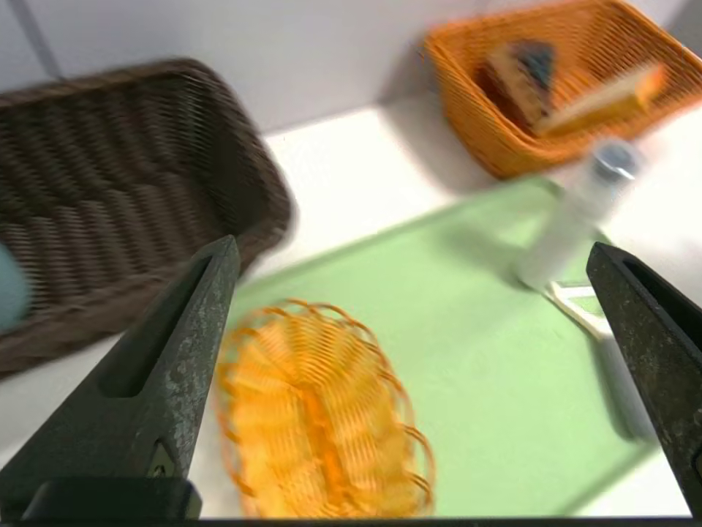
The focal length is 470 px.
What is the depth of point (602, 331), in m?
0.40
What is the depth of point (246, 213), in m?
0.38
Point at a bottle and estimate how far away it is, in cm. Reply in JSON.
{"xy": [609, 169], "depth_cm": 31.0}
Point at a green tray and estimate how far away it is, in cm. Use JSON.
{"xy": [492, 359], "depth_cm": 39.0}
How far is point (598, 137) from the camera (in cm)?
43.0
